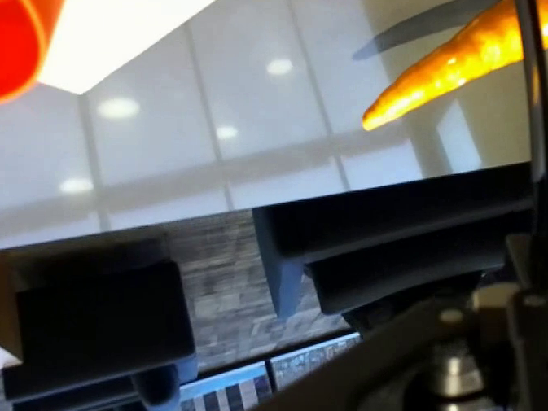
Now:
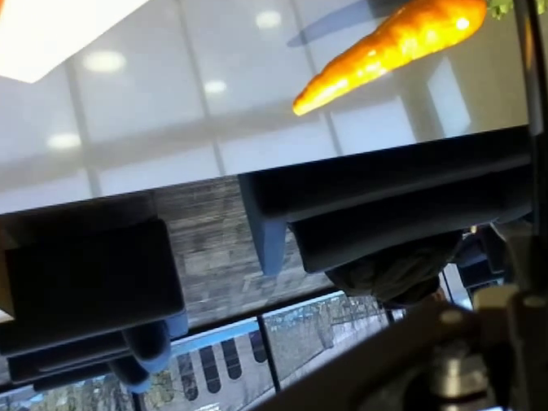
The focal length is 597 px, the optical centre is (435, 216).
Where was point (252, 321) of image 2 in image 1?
[260, 365]
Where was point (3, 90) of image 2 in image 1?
[49, 102]
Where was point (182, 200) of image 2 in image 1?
[195, 242]
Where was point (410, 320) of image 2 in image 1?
on the gripper
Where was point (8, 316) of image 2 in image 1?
[16, 359]
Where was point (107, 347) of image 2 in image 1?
[115, 392]
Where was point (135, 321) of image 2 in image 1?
[145, 365]
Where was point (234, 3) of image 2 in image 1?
[306, 6]
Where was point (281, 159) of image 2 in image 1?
[326, 187]
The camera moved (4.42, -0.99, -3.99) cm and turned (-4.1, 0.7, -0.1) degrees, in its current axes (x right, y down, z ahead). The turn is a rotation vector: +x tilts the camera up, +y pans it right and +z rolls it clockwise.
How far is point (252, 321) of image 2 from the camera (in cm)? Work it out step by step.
In image 1: (260, 365)
Lens distortion: small
Corrected for the turn = (260, 365) rotated by (4.1, -0.7, 0.1) degrees = (255, 320)
Disparity in x = 255 - 252 = 3 px, too small to triangulate
Estimated depth ≈ 645.4 cm
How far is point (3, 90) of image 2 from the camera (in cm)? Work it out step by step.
In image 1: (49, 102)
Lens distortion: small
Corrected for the turn = (49, 102) rotated by (4.1, -0.7, 0.1) degrees = (32, 55)
Disparity in y = 55 - 90 = -35 px
Pixels from centre = 55 - 216 = -161 px
Depth = (focal length · move down - pixels from centre · move ahead) / disparity = (597 · (-0.99) - (-161) · (-3.99)) / (-35) = (-591.03 - 642.39) / (-35) = -1233.42 / (-35) = 35.2 cm
